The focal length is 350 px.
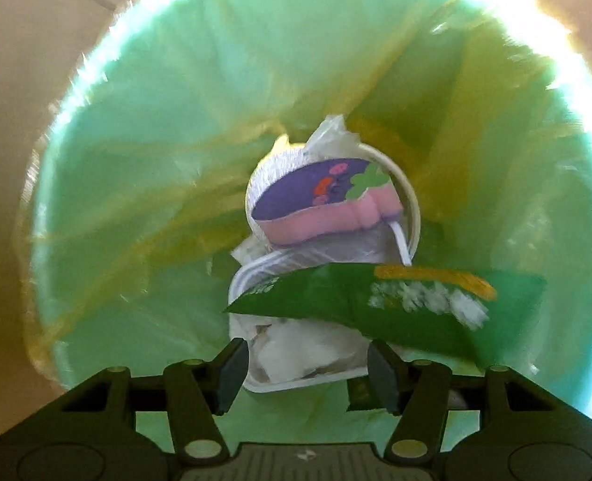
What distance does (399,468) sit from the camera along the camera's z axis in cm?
4.5

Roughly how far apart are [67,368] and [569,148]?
293 mm

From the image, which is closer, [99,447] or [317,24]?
[99,447]

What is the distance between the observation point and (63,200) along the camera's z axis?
182 mm

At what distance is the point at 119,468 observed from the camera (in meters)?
0.042

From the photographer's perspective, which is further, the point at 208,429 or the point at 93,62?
the point at 93,62

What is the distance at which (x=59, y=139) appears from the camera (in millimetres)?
166

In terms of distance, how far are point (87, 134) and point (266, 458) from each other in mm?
202

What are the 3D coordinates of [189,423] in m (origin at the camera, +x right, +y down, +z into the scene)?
(-0.022, 0.036, 0.061)

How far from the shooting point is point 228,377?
102 mm

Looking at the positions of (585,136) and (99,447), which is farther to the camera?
(585,136)

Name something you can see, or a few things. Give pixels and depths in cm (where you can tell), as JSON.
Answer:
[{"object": "green bin", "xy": [124, 101], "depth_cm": 18.1}, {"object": "green snack packet", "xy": [396, 308]}]

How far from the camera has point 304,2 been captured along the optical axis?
151mm

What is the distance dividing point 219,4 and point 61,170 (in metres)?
0.132

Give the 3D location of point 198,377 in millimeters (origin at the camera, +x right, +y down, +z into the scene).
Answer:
(-29, 40, 94)

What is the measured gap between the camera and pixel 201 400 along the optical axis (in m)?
0.073

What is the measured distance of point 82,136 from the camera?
17.4 centimetres

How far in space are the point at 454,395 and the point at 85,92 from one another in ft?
0.726
